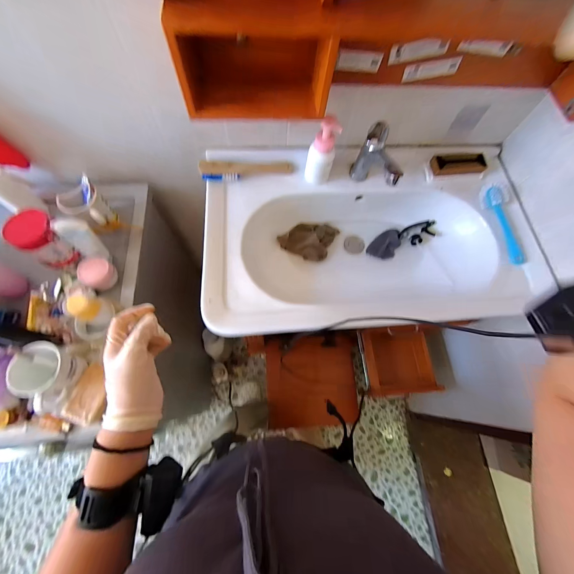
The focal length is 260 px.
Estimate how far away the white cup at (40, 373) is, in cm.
48.6
